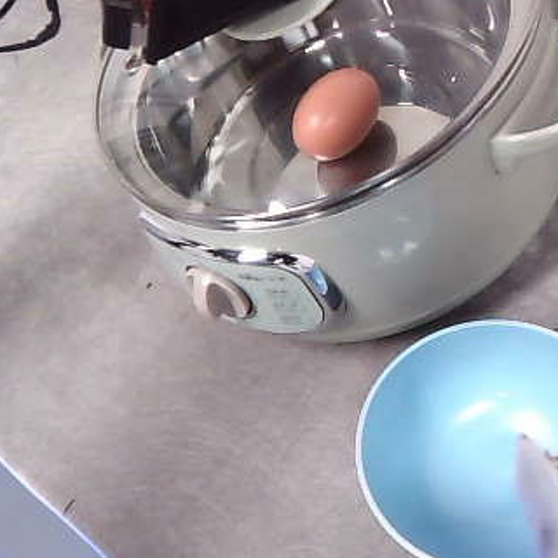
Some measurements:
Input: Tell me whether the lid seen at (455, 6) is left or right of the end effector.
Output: From what I can see, right.
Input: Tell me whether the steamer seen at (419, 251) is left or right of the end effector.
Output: From what I can see, right.
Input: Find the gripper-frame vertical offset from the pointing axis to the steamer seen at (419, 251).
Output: Move the gripper 1.3 inches down.
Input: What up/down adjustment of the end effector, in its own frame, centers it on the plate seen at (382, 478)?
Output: It's 5.5 inches down.
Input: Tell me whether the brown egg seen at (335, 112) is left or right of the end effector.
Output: From what I can see, right.
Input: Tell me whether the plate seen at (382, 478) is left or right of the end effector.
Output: From what I can see, right.
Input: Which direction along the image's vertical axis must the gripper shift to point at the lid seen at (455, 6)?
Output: Move up in the image.
